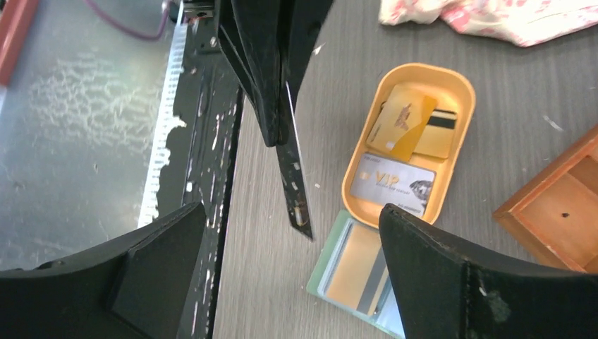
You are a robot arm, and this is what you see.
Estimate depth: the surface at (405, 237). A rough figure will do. 11 centimeters.
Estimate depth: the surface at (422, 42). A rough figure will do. 39 centimeters.
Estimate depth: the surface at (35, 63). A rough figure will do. 55 centimeters.
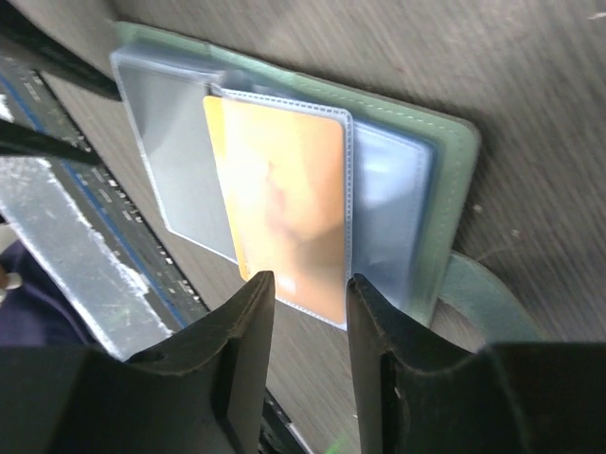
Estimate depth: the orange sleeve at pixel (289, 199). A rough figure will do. 14 centimeters.
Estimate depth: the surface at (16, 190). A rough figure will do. 52 centimeters.
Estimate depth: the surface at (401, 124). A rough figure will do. 11 centimeters.
